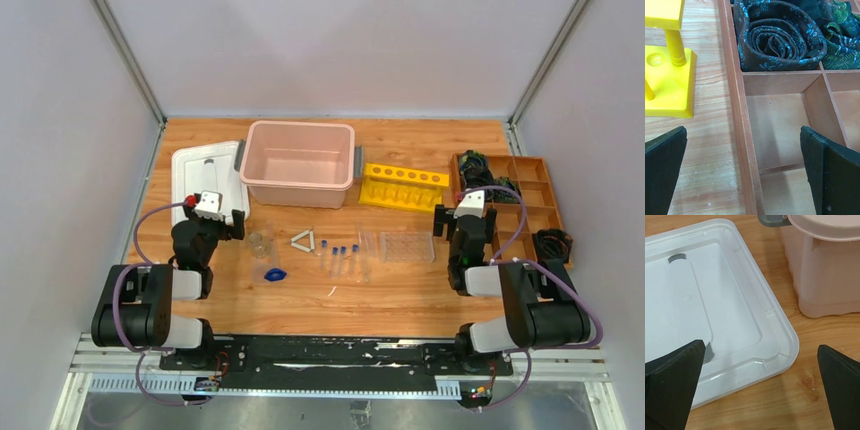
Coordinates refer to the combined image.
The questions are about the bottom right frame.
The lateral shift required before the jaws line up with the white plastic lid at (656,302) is 6 inches to the left.
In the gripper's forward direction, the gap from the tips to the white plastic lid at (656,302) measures 4 inches.
